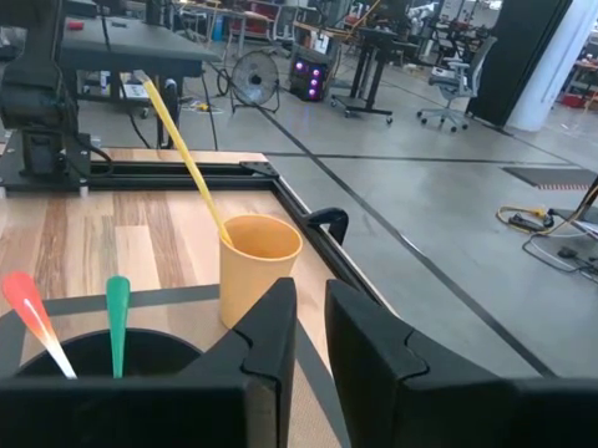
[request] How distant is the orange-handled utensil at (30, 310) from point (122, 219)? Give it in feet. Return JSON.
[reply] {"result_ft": 1.0}
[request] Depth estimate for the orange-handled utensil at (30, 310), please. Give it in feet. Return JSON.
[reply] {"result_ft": 0.8}
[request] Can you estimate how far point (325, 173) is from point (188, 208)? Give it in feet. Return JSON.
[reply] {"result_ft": 8.5}
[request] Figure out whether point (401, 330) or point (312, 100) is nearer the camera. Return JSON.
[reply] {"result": "point (401, 330)"}
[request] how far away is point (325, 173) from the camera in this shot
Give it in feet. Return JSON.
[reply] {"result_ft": 10.3}
